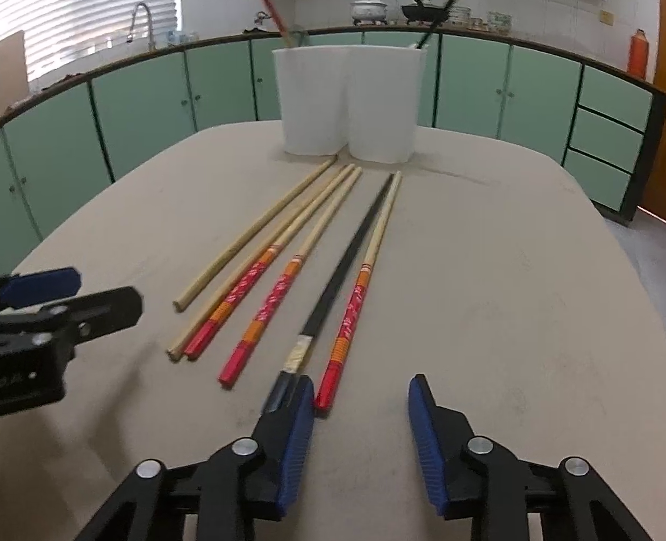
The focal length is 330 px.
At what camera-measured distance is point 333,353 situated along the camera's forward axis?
0.134 meters

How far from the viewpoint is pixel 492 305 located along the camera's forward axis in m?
0.156

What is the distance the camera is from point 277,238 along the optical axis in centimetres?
21.4

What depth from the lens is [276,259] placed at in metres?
0.196

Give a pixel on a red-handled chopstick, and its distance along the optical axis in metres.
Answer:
[356,304], 0.157 metres

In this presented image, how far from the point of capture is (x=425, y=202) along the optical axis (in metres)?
0.246

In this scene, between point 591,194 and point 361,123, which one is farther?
point 591,194

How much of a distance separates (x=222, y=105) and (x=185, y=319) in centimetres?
175.4

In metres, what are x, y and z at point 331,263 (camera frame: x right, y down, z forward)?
(-0.001, -0.004, 0.189)

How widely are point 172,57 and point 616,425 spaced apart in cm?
177.7

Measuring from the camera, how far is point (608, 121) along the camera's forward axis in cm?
102.2

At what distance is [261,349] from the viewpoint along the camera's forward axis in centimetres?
14.3

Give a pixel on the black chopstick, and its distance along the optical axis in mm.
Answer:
[345, 266], 184 mm

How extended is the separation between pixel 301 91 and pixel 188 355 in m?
0.272

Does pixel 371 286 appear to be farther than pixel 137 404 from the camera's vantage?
Yes

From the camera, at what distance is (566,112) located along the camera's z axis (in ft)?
3.770

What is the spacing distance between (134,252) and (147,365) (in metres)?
0.117

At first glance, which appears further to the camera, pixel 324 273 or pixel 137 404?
pixel 324 273

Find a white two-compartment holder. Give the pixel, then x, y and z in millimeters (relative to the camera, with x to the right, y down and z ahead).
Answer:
[350,95], at (14, -172, 291)

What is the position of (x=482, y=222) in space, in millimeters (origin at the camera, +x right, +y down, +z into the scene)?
(108, -37, 221)
